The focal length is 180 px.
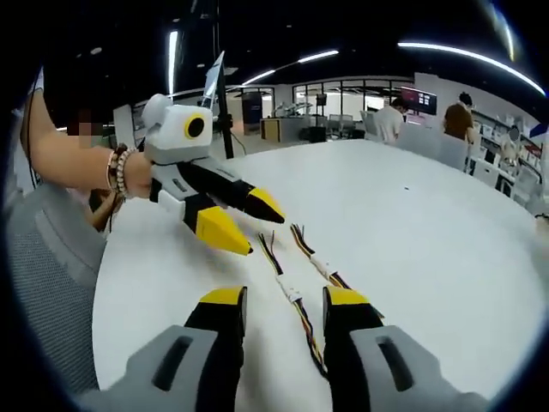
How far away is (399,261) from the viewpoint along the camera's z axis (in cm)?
17.3

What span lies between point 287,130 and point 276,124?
365 millimetres

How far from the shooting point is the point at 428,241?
0.192 metres

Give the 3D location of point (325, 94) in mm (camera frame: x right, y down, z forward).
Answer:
(1180, -3047, 4054)

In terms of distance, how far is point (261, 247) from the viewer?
212 millimetres

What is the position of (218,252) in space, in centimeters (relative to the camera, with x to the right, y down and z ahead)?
(-7.5, 5.2, 20.5)

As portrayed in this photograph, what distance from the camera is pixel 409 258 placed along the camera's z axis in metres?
0.173

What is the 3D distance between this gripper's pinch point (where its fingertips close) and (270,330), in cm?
4.7

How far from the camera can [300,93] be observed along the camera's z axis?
18.496 feet

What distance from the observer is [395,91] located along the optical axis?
3.871 m

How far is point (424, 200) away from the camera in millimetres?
295

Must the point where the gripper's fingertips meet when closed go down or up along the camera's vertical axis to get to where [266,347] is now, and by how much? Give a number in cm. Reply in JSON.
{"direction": "down", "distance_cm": 5.0}

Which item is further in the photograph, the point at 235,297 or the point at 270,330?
the point at 270,330

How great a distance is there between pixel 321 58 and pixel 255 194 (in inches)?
228.67

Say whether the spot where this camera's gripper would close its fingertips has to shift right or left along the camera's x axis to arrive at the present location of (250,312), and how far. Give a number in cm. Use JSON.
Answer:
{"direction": "left", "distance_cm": 3.8}

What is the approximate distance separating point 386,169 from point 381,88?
5.961 metres

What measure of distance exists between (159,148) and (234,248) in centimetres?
12.7

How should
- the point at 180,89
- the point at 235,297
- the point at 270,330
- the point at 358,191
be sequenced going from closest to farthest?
1. the point at 235,297
2. the point at 270,330
3. the point at 358,191
4. the point at 180,89

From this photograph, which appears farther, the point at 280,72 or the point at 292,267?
the point at 280,72

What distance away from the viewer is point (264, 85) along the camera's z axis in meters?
5.356

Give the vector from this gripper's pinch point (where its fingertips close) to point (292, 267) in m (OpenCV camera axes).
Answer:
(0.000, 0.005, 0.055)

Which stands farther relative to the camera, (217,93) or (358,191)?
(217,93)

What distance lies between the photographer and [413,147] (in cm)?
76.2

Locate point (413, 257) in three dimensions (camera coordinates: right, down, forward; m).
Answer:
(0.161, 0.060, 0.173)

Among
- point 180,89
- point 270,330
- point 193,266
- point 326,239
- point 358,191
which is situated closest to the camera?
point 270,330

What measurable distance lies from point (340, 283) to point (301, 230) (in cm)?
9.8

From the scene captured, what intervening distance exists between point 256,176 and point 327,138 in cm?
505.4
